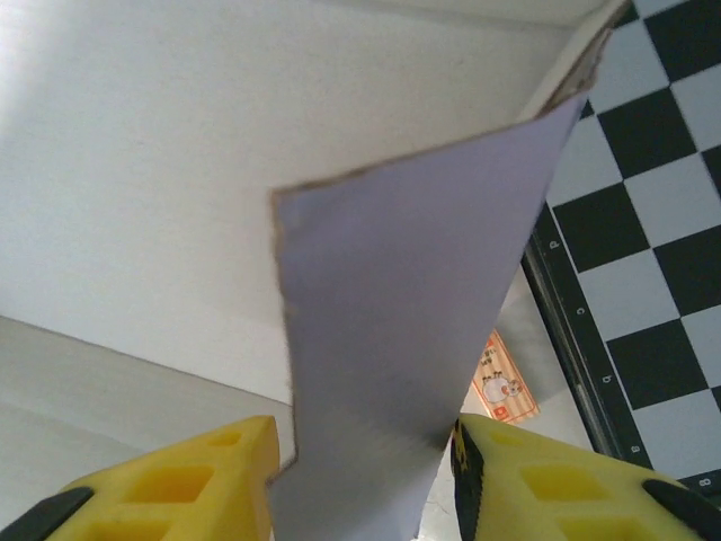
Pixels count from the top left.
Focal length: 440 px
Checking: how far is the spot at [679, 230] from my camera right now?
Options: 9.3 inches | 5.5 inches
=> 9.3 inches
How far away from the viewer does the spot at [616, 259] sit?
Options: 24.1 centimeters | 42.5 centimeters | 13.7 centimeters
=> 24.1 centimeters
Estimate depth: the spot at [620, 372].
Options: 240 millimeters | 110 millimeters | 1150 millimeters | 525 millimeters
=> 240 millimeters
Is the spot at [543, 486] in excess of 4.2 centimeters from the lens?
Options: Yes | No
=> Yes
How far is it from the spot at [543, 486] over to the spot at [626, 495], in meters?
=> 0.013 meters
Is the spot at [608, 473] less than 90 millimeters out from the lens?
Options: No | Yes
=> Yes
